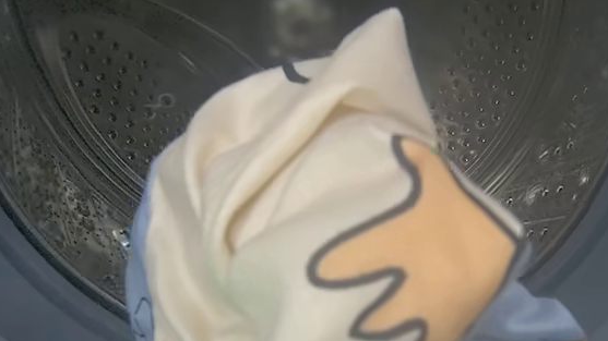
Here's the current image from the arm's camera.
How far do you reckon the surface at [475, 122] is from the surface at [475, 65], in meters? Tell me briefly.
Best guess: 0.060 meters.

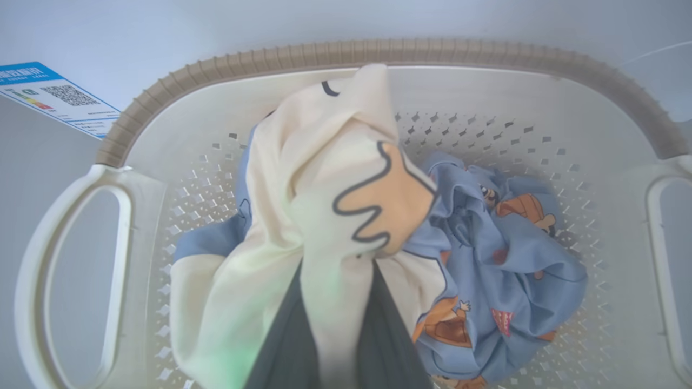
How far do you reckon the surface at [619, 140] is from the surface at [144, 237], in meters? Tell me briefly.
Best guess: 0.286 meters.

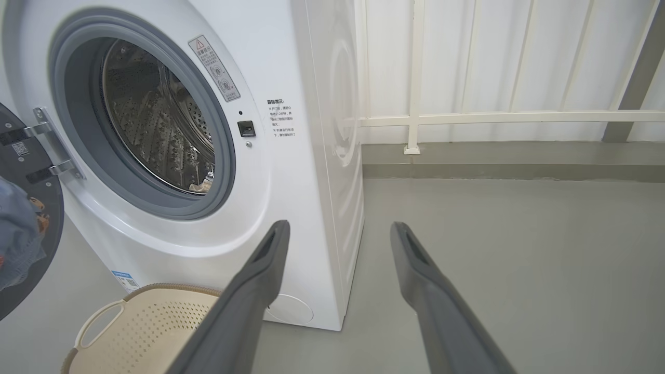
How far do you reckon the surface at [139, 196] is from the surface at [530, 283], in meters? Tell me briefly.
Best guess: 0.891 meters.

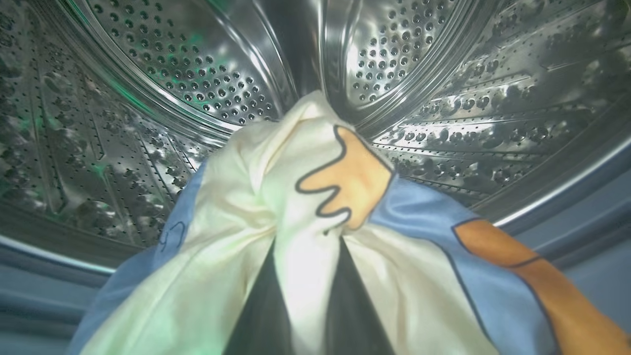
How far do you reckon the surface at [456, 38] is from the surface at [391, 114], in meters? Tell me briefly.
Best guess: 0.127 meters.

